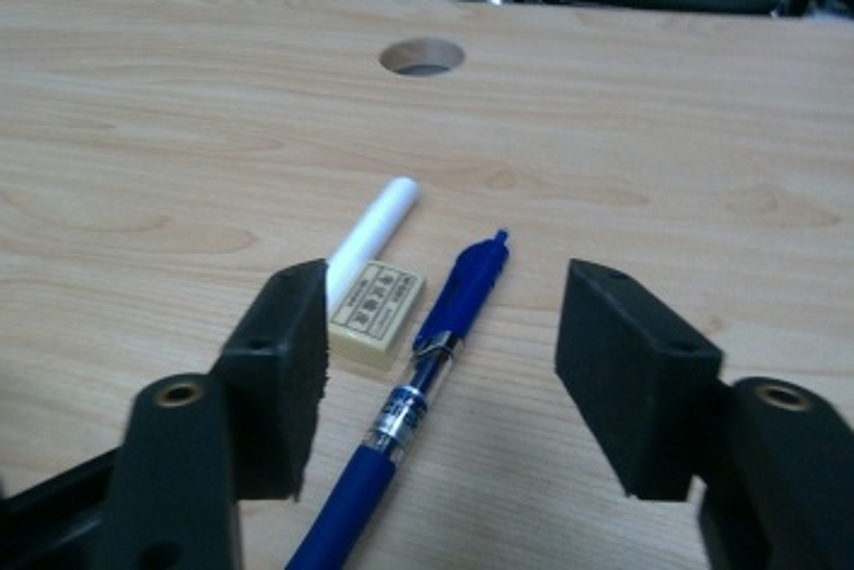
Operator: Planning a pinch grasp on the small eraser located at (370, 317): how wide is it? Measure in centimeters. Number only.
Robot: 2.2
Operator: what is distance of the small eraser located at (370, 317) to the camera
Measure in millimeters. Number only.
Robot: 161
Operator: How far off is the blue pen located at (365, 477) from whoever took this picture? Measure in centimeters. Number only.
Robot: 13.0
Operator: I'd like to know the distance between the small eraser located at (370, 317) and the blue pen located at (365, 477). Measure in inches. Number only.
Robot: 1.9
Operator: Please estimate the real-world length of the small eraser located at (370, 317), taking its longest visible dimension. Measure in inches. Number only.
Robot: 1.3
